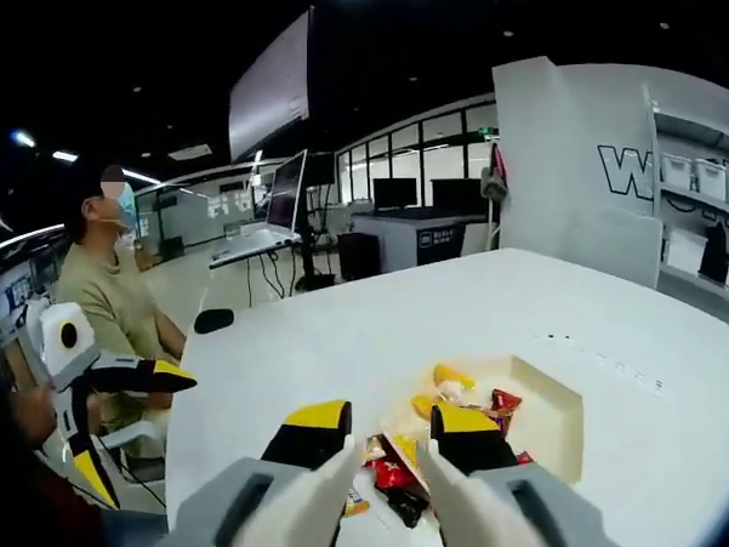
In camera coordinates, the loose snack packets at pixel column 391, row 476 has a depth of 0.165 meters.
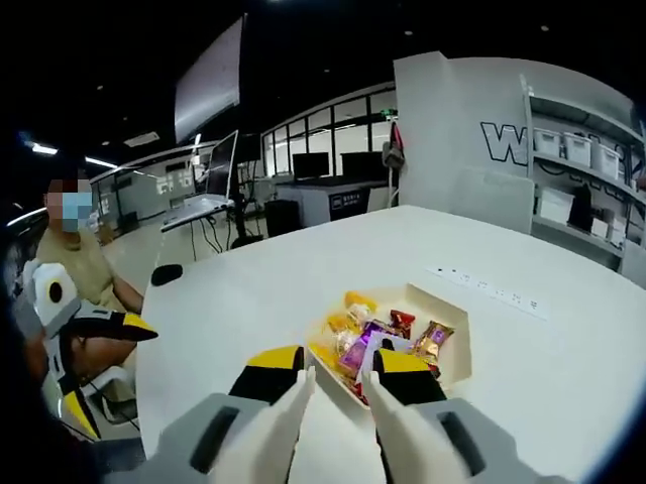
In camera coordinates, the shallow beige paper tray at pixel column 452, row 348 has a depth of 0.229 meters.
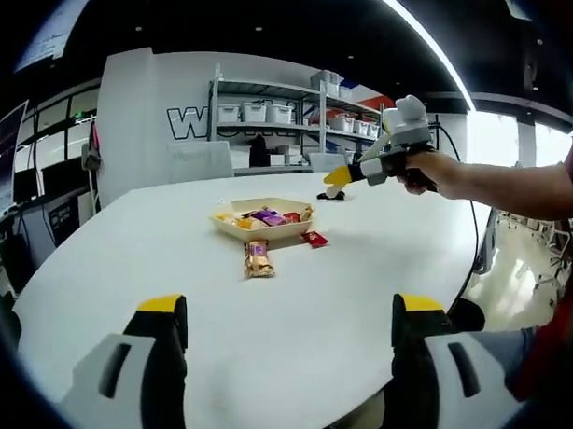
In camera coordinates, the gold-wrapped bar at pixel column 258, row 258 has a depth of 0.251 meters.
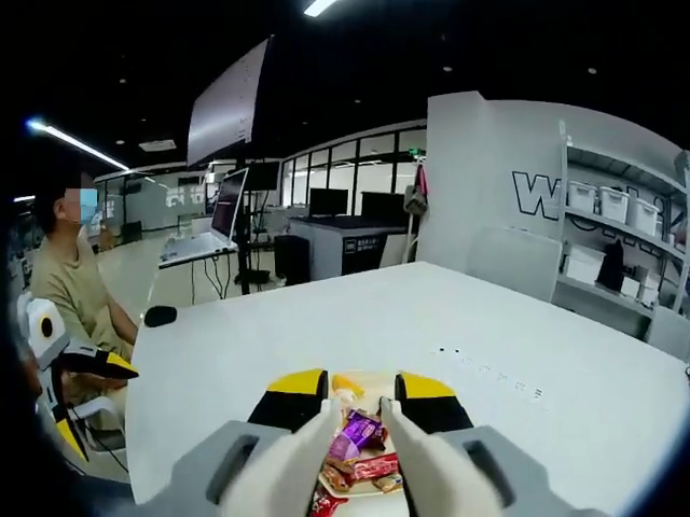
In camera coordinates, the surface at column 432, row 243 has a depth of 2.627 meters.
